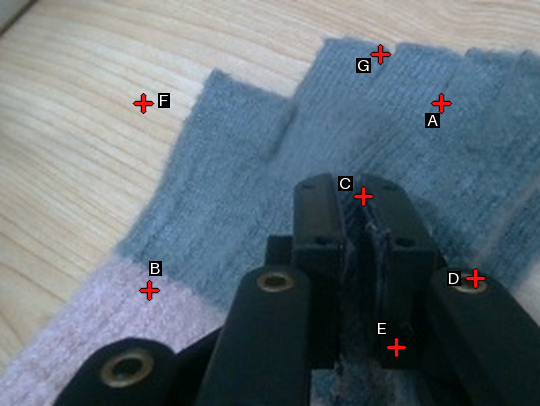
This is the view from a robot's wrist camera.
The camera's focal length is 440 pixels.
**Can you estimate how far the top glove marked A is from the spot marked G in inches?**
1.3 inches

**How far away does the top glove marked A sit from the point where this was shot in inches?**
4.5 inches

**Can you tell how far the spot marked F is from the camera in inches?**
7.1 inches

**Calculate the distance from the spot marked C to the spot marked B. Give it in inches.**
2.3 inches

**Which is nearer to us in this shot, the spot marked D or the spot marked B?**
the spot marked D

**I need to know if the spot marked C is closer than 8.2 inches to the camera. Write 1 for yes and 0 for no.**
1

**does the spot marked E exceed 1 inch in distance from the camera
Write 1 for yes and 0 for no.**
1

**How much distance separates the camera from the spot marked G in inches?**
5.3 inches

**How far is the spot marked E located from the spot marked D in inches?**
0.7 inches

